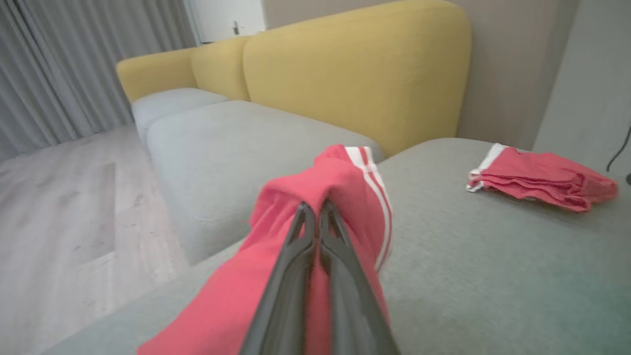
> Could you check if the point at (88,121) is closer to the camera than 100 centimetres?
no
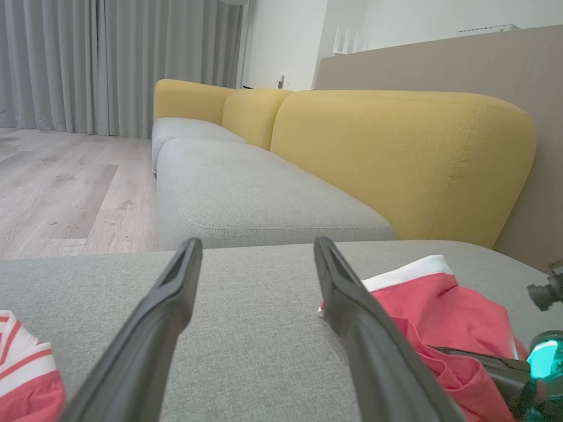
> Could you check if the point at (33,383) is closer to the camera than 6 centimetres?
no
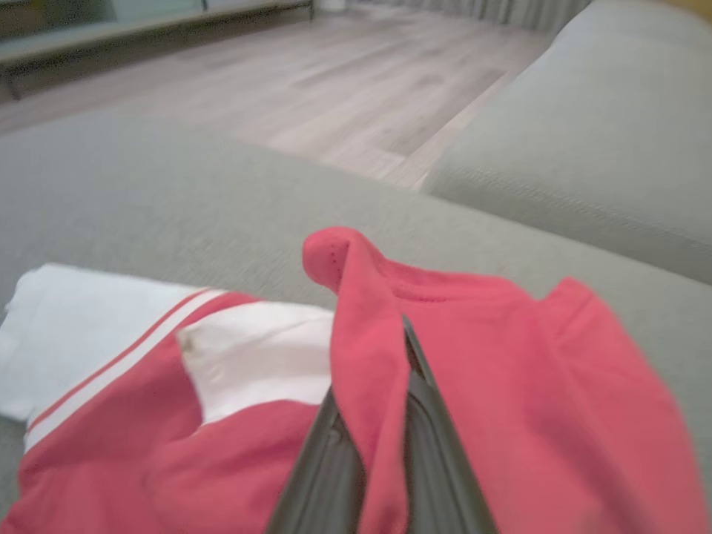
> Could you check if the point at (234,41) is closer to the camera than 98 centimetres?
no
